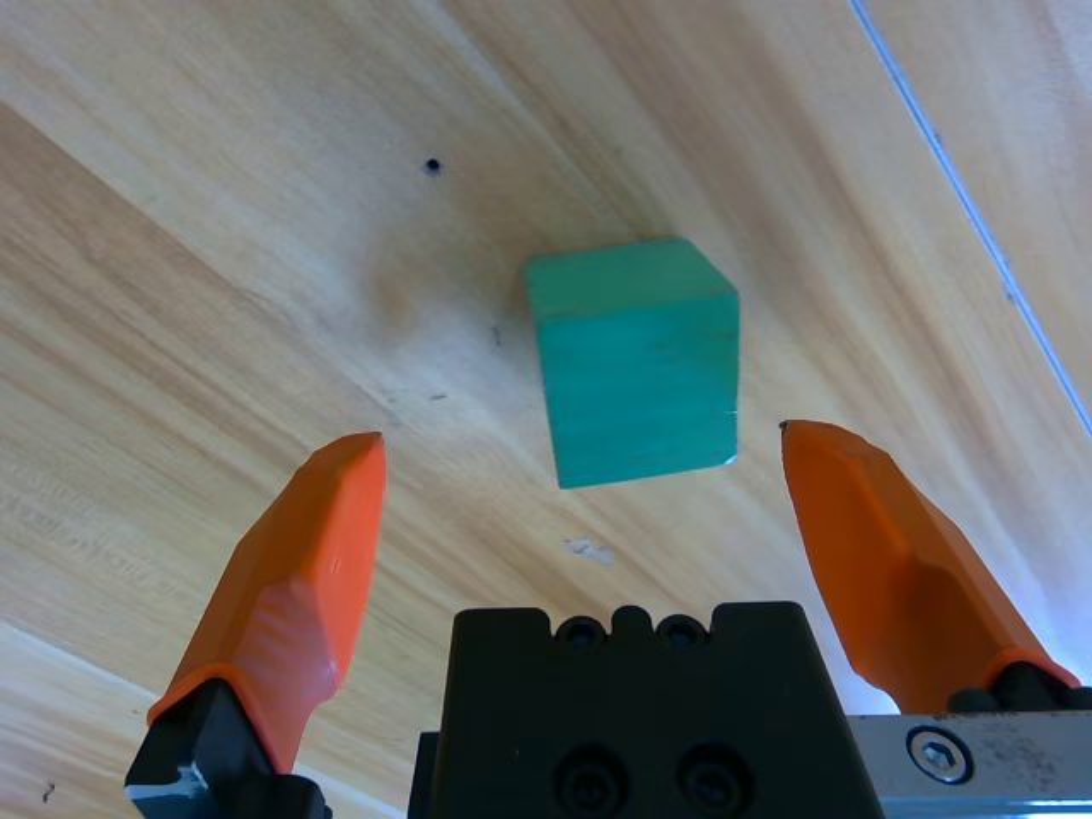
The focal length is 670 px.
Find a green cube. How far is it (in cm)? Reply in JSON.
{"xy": [633, 360], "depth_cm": 13.4}
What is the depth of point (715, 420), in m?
0.142
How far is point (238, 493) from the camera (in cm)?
18.9
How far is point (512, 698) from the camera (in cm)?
6.4
